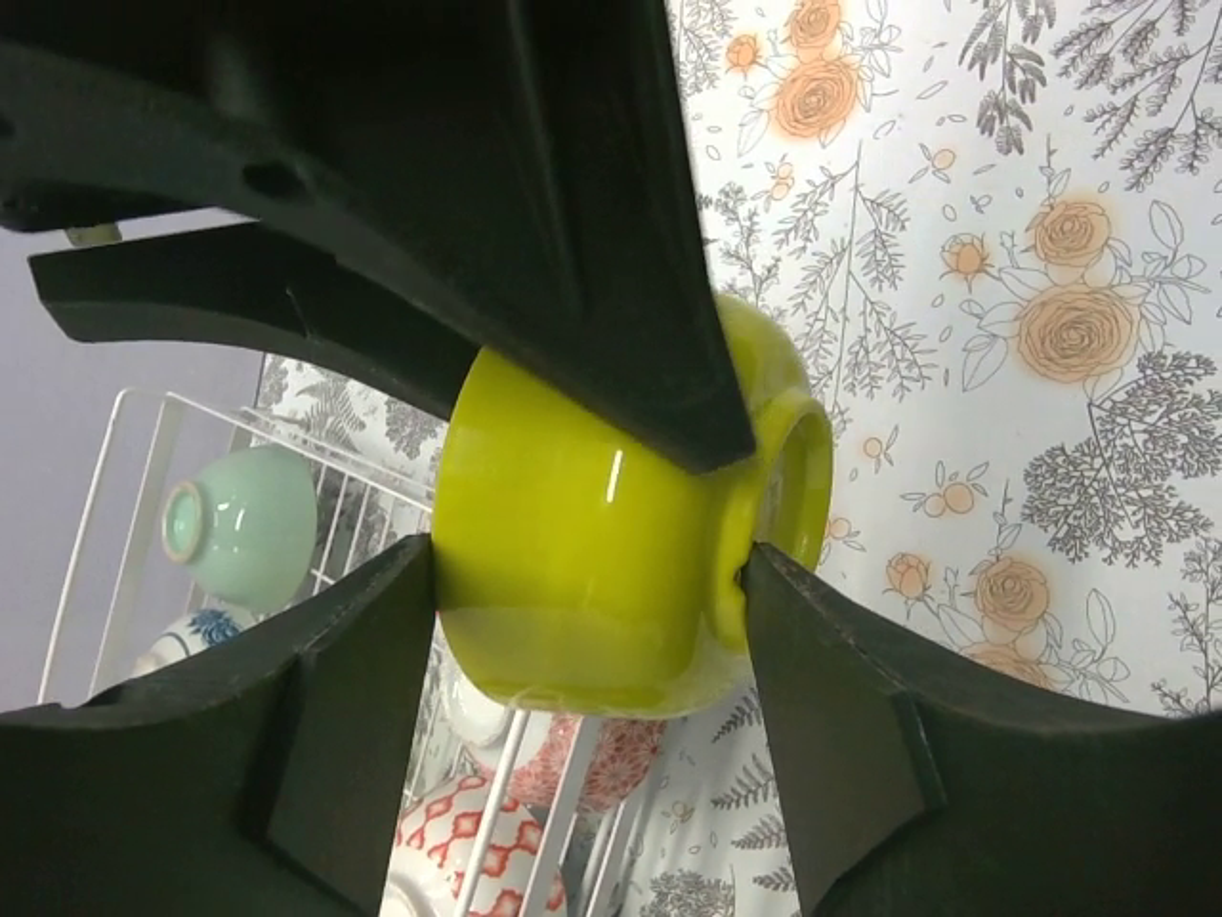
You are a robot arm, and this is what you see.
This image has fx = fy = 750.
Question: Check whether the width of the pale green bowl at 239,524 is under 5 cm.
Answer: no

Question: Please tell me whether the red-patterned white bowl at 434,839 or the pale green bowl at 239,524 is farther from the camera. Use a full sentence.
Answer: Of the red-patterned white bowl at 434,839 and the pale green bowl at 239,524, the camera is farther from the pale green bowl.

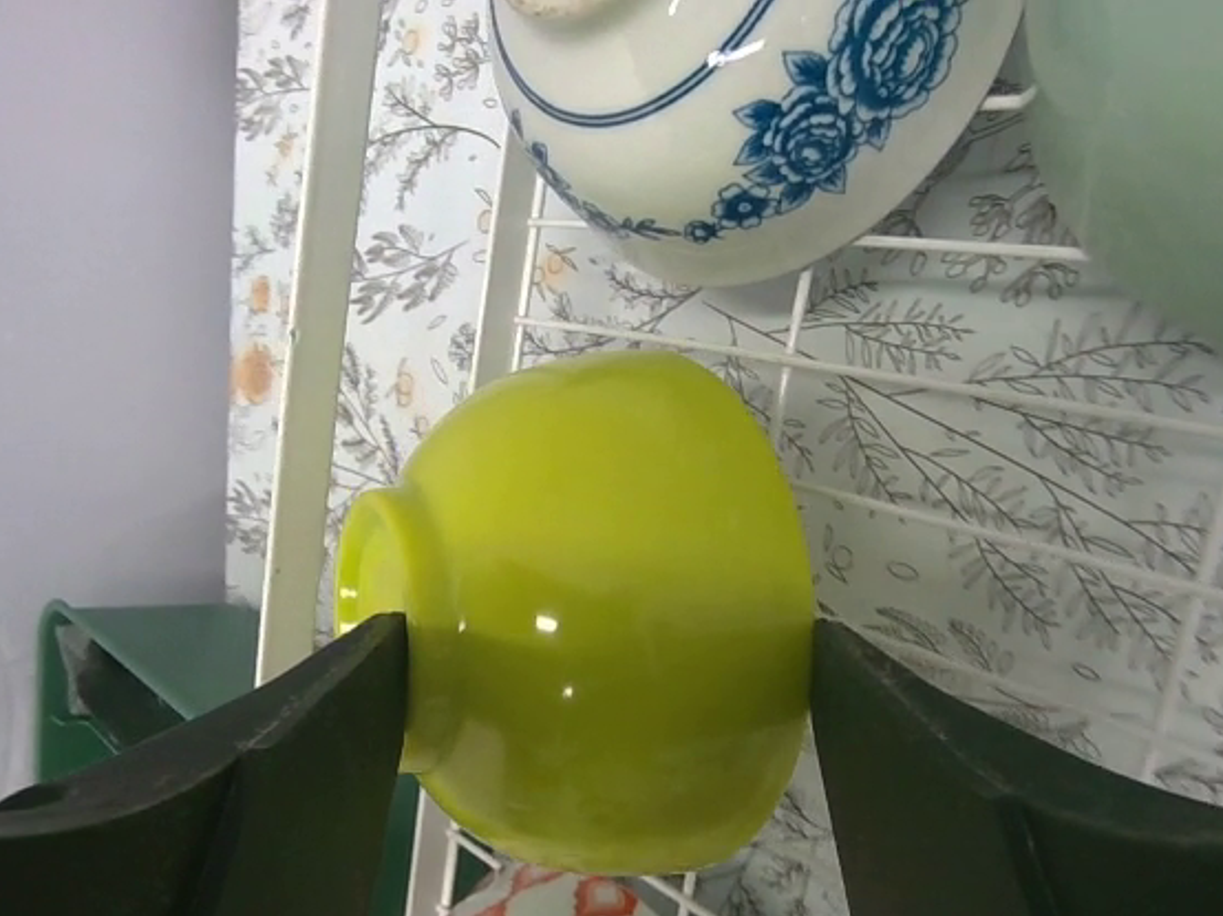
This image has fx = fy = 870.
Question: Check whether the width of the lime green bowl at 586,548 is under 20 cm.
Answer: yes

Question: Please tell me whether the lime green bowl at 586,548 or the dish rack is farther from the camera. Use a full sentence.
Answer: Of the lime green bowl at 586,548 and the dish rack, the camera is farther from the dish rack.

